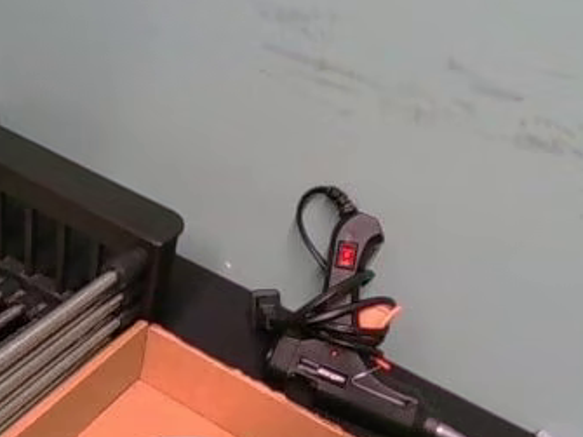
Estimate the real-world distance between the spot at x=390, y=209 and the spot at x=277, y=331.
My estimate is 9.3 cm.
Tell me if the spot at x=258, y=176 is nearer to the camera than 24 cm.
no
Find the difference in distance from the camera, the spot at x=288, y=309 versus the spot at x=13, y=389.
It's 15.8 cm deeper.
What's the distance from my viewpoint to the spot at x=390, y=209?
Looks like 39.1 cm.
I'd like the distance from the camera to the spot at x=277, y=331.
I'd estimate 38.4 cm.
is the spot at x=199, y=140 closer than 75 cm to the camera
yes
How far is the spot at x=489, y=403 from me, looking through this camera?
The depth is 41.1 cm.
